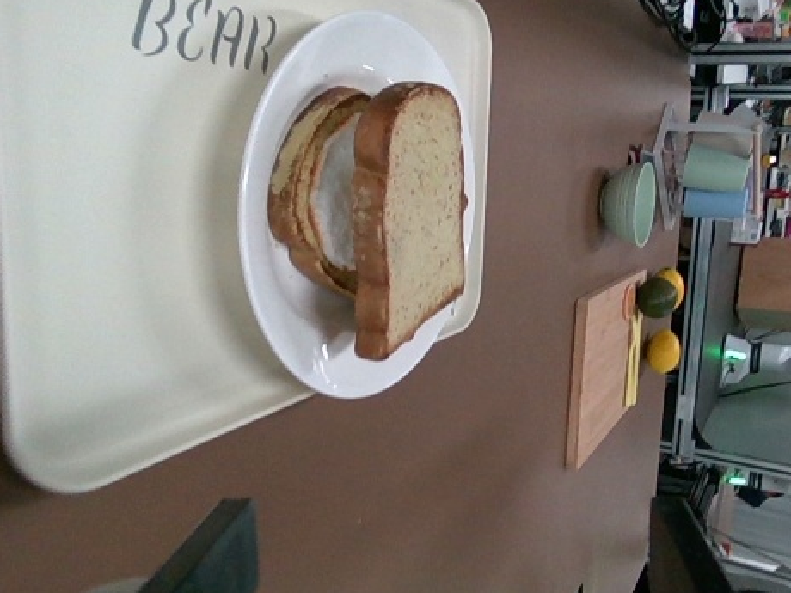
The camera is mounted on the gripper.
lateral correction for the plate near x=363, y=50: left
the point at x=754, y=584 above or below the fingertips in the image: below
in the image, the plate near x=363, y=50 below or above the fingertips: above
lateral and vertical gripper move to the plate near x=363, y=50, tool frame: 2.8 in left; 6.6 in up
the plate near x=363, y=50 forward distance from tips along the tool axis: 10.0 in
